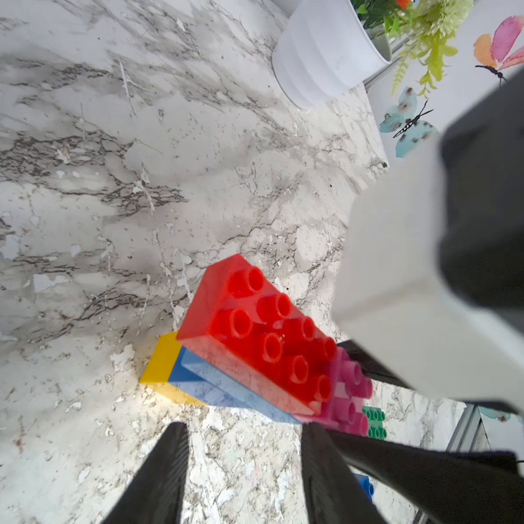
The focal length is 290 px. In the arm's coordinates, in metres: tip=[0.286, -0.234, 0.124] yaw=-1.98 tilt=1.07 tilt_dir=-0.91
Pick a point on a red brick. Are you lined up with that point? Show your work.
Red brick: at (254, 335)
Going straight down, the gripper lands at: (115, 421)
Offset right in the image ≈ -0.001 m
Offset up in the image ≈ 0.028 m
Image right, in the arm's axes = (cos(yaw), sin(yaw)) = (cos(-1.98), sin(-1.98)) = (-0.398, -0.917)
Image up, in the arm's axes = (-sin(yaw), cos(yaw)) = (0.917, -0.398)
Move = offset right · image right + offset up · image up = -0.001 · (-0.398, -0.917) + 0.028 · (0.917, -0.398) = (0.026, -0.010) m
Target = tip + move = (0.286, -0.234) + (0.026, -0.010) = (0.312, -0.244) m
Distance to move = √(0.026² + (-0.010)²) = 0.028 m
Lined up (within 0.02 m)? 0.028 ≥ 0.02, so no
